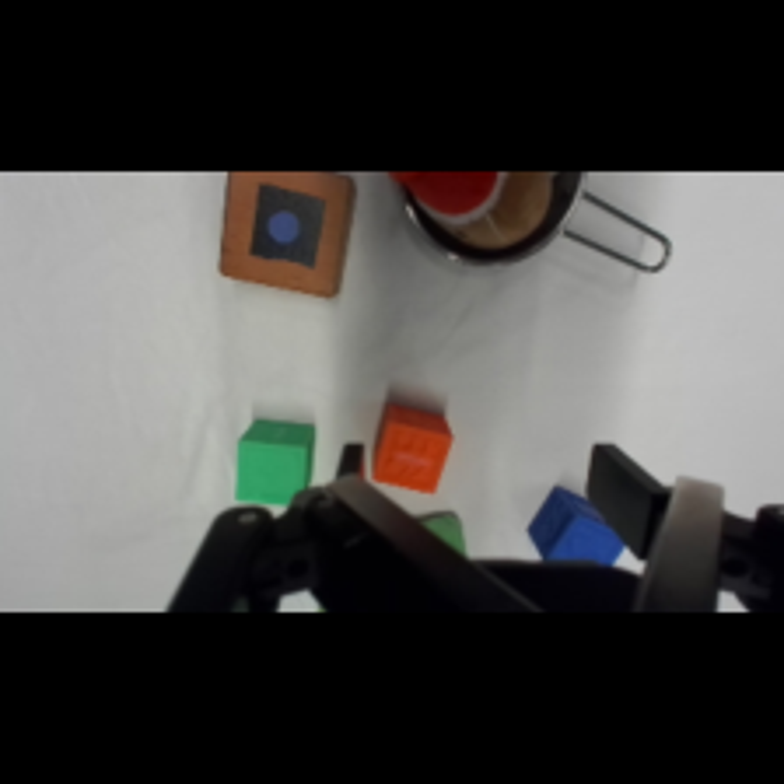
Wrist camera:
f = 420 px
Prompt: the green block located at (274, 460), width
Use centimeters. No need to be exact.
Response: 6 cm

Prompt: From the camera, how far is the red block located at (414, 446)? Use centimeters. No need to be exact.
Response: Somewhere near 34 cm.

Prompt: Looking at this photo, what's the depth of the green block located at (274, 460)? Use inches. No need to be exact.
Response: I'd estimate 14 in.

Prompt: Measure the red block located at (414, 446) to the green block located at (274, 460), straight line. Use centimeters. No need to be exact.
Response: About 12 cm, straight-line.

